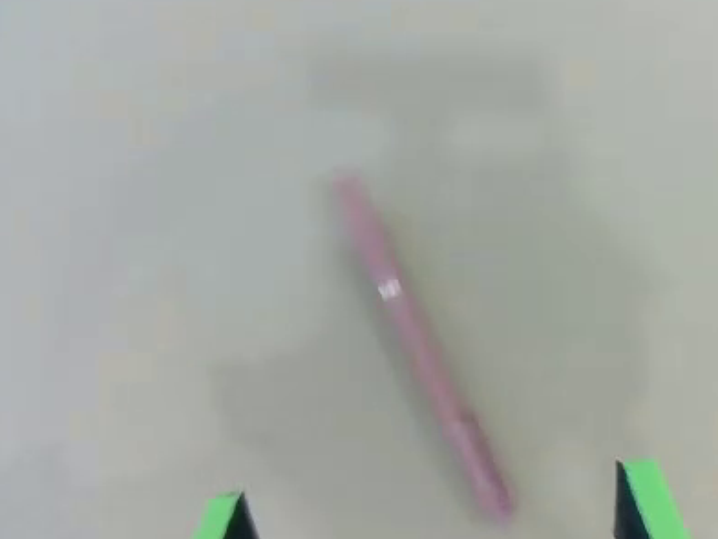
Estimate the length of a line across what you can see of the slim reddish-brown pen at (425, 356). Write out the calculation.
True size ≈ 14.3 cm
Opposite edges: (340, 180), (505, 520)
Apparent size = √((505 − 340)² + (520 − 180)²) = 378 px
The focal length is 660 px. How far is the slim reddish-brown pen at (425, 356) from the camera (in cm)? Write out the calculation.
Depth = focal length × true size ÷ apparent size = 660 × 14.3 ÷ 378 = 25.0 cm
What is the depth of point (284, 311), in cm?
24.0
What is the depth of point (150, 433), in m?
0.253
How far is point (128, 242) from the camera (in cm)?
23.9
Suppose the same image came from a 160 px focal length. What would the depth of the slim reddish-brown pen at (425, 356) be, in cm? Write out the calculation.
Depth = focal length × true size ÷ apparent size = 160 × 14.3 ÷ 378 = 6.1 cm
